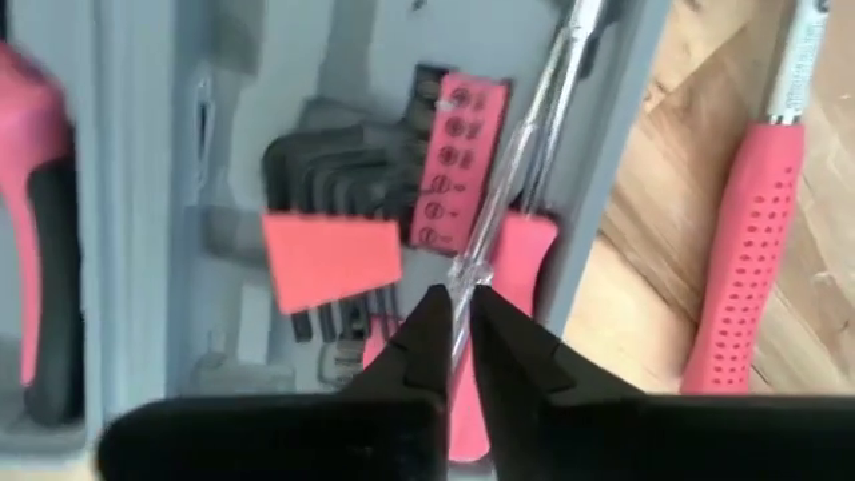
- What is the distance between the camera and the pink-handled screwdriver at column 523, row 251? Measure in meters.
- 0.128 meters.
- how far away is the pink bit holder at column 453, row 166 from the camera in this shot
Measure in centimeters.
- 12.8 centimeters.
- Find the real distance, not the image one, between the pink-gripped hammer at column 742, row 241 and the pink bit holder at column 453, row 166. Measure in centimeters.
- 9.9 centimeters.
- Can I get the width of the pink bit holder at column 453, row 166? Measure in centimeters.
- 1.9 centimeters.
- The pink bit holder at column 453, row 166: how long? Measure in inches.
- 2.0 inches.
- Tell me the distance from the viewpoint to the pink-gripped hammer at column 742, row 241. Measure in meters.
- 0.141 meters.
